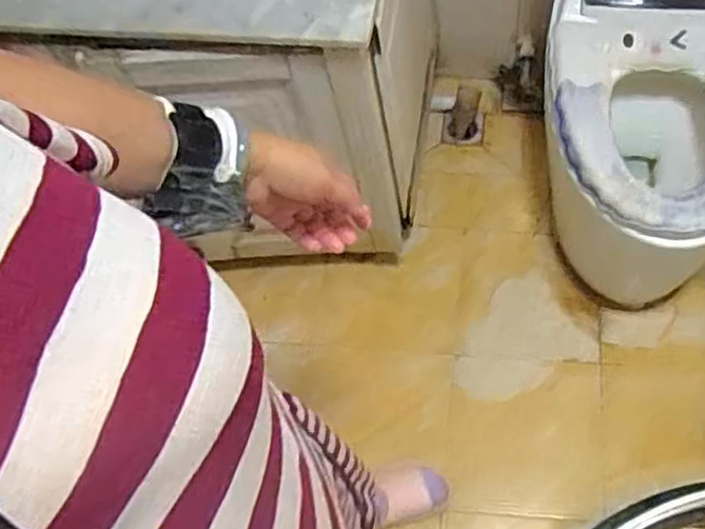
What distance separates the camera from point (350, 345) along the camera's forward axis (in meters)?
1.533

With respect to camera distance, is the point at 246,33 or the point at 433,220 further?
the point at 433,220

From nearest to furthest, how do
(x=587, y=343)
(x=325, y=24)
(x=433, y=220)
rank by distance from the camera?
(x=325, y=24), (x=587, y=343), (x=433, y=220)

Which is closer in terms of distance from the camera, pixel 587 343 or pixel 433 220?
pixel 587 343

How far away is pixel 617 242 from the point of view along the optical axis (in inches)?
58.14

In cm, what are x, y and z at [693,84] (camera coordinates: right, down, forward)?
(65.6, -34.5, 125.2)

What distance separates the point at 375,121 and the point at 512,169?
1.742 feet

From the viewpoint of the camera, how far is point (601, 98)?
1.148 meters

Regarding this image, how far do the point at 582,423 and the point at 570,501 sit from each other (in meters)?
0.153

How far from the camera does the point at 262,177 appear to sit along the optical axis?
579 millimetres

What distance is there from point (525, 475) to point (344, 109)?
2.490 ft

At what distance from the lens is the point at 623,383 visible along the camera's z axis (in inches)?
54.62

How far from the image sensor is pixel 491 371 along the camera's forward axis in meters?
1.455

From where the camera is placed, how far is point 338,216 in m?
0.659

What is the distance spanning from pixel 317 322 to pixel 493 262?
40.3 centimetres

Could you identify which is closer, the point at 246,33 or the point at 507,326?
the point at 246,33

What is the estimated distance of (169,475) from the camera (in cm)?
29.8

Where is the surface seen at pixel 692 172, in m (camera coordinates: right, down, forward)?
(0.694, -0.187, 1.337)

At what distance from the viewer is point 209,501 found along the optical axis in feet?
1.065

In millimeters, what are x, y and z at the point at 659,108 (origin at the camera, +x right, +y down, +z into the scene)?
(614, -313, 1318)

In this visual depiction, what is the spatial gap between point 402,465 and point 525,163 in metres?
0.718

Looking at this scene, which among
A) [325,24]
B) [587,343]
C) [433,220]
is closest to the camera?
[325,24]

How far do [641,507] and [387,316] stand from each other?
2.074ft
